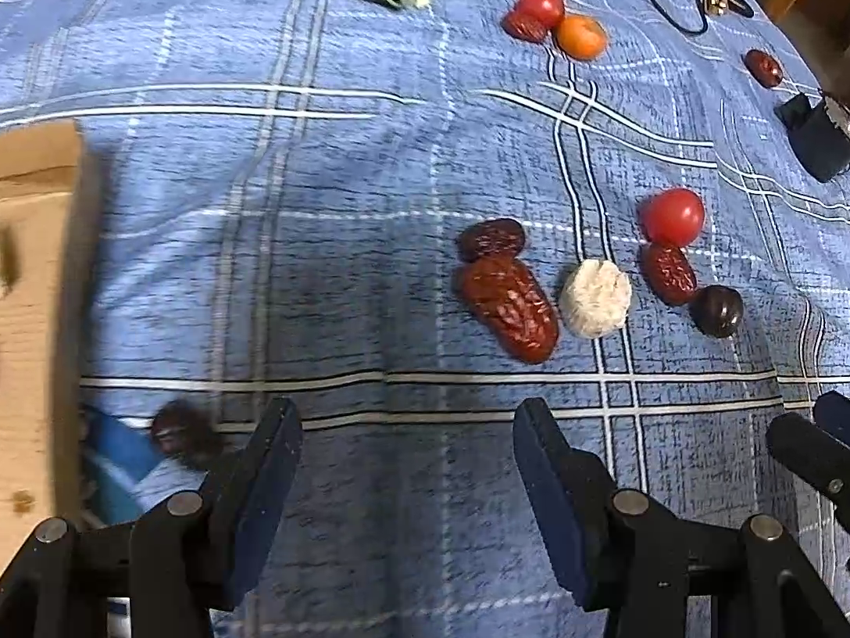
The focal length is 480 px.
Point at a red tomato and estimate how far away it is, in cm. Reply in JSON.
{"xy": [673, 216], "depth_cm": 20.3}
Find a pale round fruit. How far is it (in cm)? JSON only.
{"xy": [597, 297], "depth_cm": 17.8}
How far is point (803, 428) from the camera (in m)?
0.123
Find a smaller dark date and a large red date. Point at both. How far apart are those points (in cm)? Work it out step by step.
Smaller dark date: pixel (491, 238), depth ≈ 18.9 cm
Large red date: pixel (508, 309), depth ≈ 16.7 cm
Gap across the image ≈ 2.7 cm
Depth gap = 18.9 - 16.7 = 2.2 cm
Straight-line distance = sqrt(gap across the image^2 + depth gap^2) = sqrt(2.7^2 + 2.2^2) = 3.5 cm
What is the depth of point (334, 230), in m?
0.195
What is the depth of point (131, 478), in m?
0.138
